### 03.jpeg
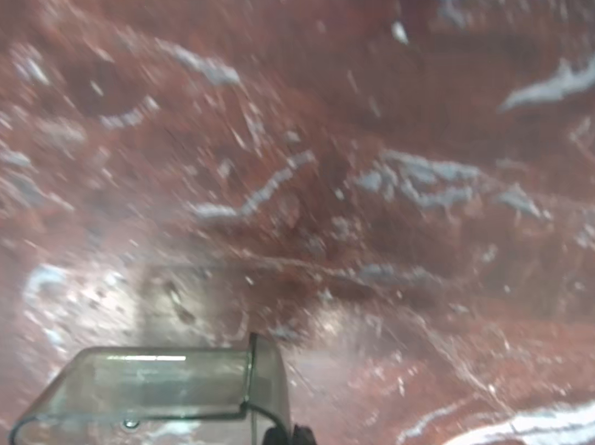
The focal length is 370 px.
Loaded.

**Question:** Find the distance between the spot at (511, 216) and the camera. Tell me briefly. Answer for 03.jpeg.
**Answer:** About 11 cm.

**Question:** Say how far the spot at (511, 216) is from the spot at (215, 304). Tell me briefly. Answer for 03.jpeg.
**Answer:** 9 cm

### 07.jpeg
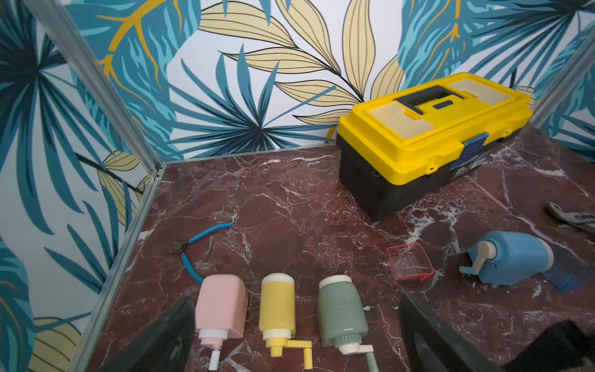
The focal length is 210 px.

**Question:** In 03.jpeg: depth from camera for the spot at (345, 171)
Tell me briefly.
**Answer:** It's about 11 cm away.

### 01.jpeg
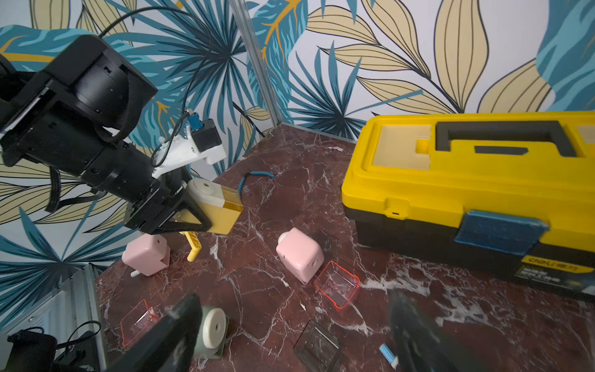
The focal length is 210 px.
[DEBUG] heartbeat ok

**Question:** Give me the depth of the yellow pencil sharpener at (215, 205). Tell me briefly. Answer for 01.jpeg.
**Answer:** It's roughly 31 cm from the lens.

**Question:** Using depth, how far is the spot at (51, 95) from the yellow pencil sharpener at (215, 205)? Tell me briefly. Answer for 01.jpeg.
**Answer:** It comes to 19 cm.

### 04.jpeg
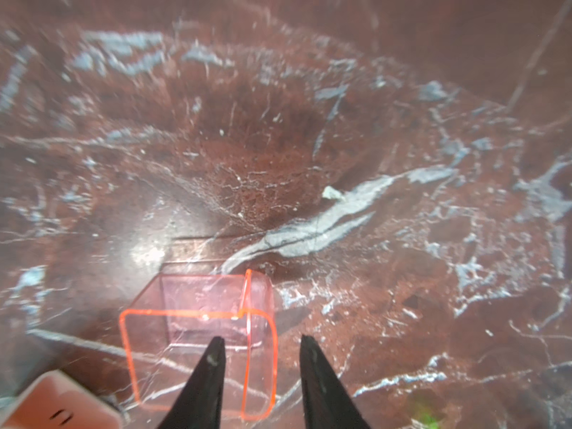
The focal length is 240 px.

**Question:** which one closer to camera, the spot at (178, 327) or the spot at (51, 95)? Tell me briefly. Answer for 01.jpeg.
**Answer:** That would be the spot at (178, 327).

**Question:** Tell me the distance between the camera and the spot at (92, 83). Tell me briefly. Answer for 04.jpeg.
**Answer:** I'd estimate 9 cm.

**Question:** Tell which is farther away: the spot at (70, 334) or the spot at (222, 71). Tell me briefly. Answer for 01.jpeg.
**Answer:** My answer is the spot at (222, 71).

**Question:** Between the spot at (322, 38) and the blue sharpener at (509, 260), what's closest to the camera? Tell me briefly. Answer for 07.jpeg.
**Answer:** The blue sharpener at (509, 260) is nearer the lens.

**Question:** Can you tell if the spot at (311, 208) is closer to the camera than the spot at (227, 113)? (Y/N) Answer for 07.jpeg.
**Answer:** Y

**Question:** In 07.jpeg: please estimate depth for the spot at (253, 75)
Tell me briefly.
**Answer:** I'd estimate 49 cm.

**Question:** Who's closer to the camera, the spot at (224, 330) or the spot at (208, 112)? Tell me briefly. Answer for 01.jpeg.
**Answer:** I'd say the spot at (224, 330).

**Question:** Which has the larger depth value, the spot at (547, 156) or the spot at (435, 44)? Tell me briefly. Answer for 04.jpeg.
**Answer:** Looks like the spot at (547, 156).

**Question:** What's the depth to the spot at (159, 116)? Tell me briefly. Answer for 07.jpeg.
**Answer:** Around 52 cm.

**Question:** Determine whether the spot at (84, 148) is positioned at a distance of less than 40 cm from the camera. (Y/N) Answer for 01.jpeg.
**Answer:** Y

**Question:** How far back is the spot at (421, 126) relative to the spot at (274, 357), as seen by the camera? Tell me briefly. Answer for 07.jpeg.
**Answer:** Around 5 cm, I think.

